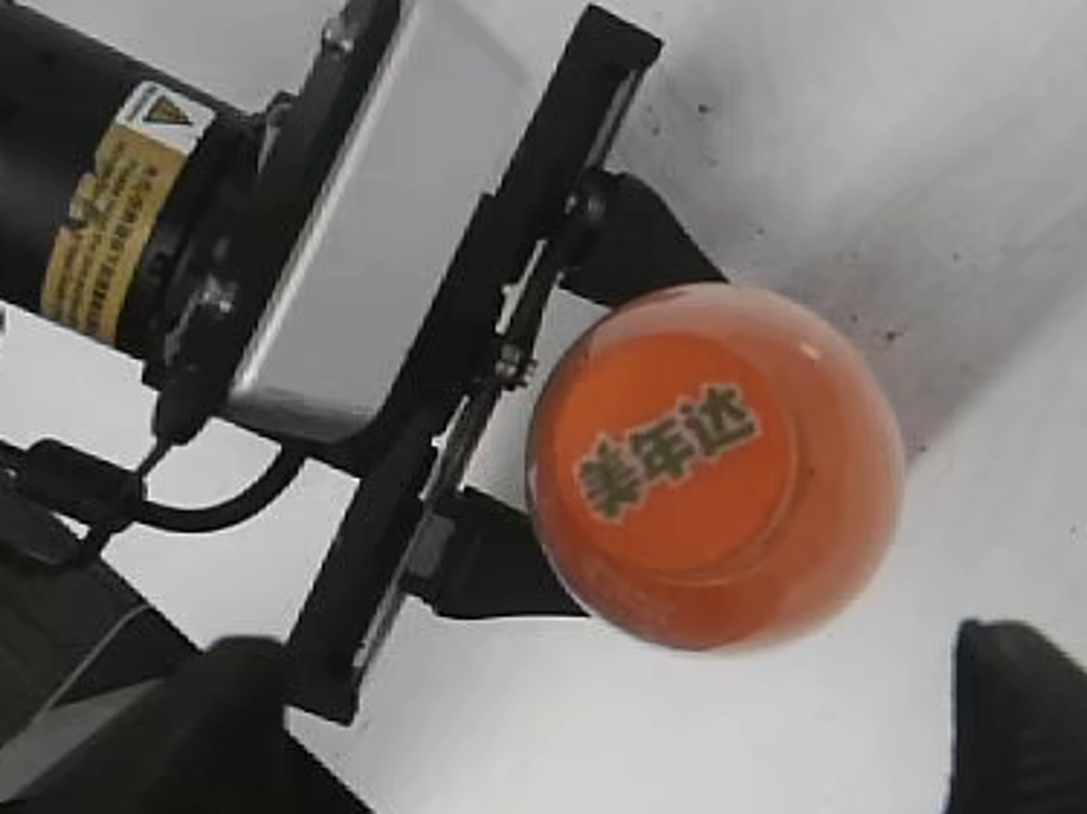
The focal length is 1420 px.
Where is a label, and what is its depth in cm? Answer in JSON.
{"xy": [117, 207], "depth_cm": 27.0}
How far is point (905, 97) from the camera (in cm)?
40.5
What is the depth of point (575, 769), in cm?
40.7
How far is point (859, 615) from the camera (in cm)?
39.9
